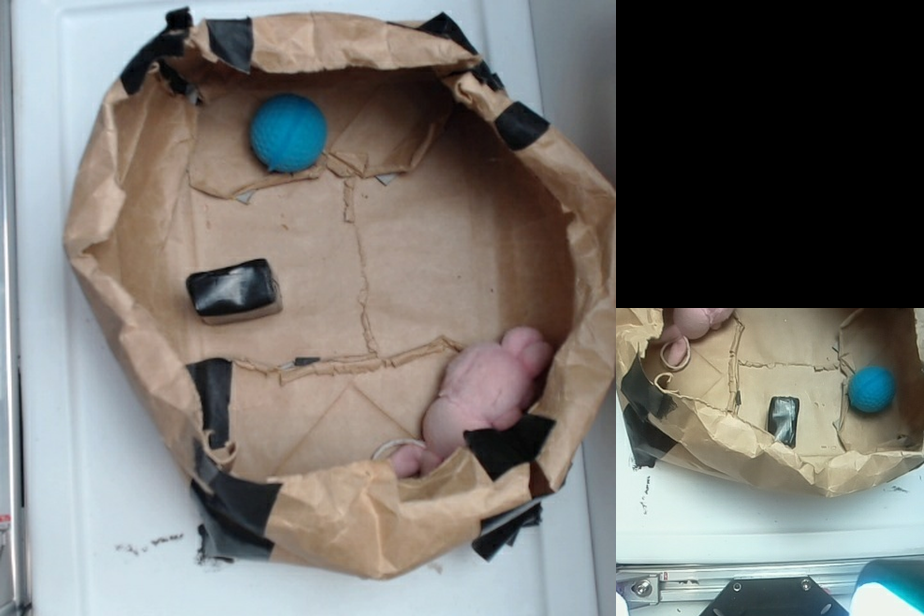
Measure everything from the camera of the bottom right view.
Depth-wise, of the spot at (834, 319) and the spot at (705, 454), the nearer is the spot at (705, 454).
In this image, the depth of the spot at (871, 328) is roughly 32 cm.
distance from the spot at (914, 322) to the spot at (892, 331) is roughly 11 cm
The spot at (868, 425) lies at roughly 31 cm from the camera.
